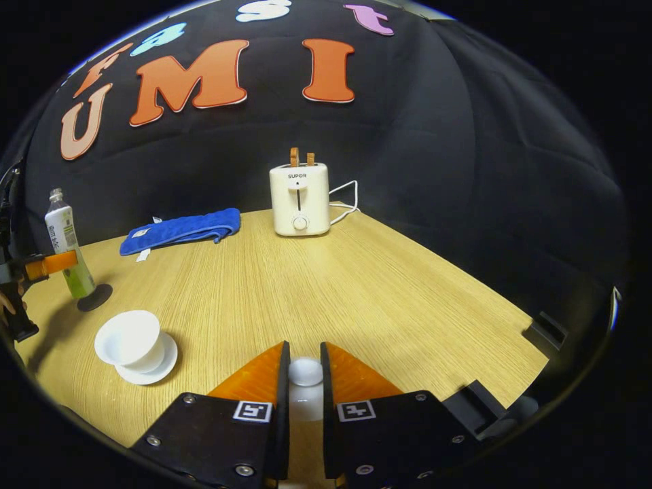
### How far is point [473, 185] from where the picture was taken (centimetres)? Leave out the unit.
67.3

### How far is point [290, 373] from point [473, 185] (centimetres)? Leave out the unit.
89.2

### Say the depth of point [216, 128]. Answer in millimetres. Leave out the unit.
514

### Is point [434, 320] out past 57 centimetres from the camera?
No

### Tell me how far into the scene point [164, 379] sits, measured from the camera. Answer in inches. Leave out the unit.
5.1

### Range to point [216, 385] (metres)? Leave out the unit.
0.141

